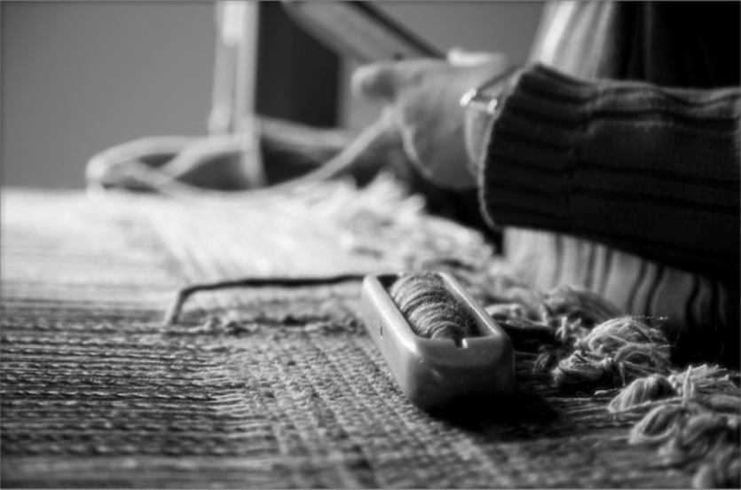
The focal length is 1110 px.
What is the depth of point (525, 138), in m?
0.623
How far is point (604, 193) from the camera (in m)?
0.626
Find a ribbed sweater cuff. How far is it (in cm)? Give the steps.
Position in the image: (534, 150)
Opposite edges: (516, 225), (552, 70)
Apparent size = sqrt((552 - 516)**2 + (225 - 70)**2) = 159 px
Physical size ~ 9.0 cm
Depth = focal length * physical size / apparent size = 1110 * 9.0 / 159 = 62.8 cm
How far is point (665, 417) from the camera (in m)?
0.459
